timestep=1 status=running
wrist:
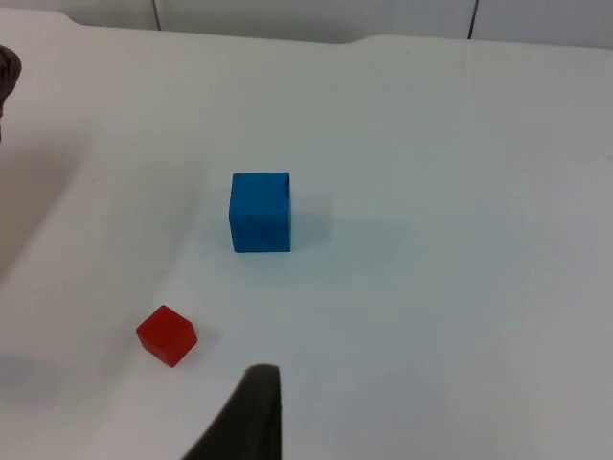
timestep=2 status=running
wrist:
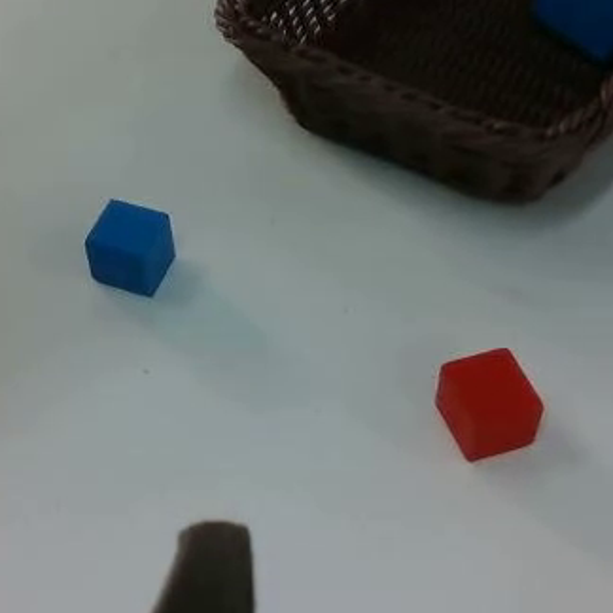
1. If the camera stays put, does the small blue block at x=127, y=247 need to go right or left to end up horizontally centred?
Right
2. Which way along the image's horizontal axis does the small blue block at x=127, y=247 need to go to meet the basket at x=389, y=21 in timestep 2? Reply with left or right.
Right
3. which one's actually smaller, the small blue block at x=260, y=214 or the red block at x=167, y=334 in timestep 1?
The red block
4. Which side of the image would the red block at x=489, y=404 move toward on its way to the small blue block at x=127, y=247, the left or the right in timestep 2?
Left
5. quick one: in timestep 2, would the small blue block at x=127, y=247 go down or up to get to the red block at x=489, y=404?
Down
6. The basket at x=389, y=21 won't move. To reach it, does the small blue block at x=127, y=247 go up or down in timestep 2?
Up
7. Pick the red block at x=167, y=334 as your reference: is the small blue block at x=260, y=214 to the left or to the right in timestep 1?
Right
